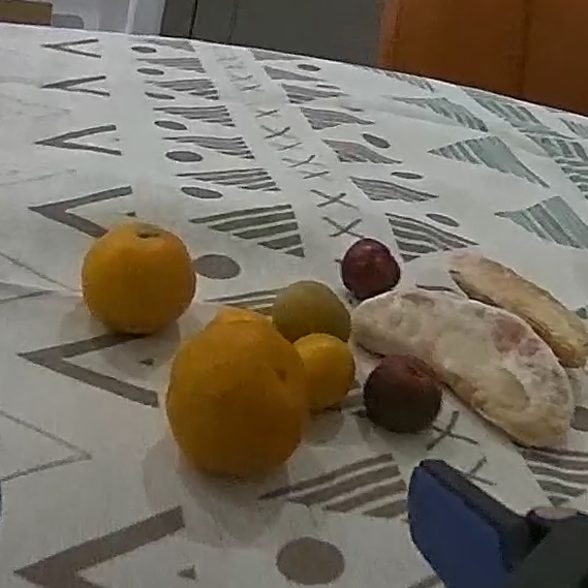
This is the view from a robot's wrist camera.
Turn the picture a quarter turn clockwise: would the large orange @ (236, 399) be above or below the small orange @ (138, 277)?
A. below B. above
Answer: A
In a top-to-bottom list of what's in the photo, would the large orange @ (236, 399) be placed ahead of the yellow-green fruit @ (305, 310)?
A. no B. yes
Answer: A
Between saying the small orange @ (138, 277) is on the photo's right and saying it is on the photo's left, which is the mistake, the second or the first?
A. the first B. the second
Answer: A
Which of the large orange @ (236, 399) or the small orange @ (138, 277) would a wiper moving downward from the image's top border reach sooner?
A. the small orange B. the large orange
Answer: A
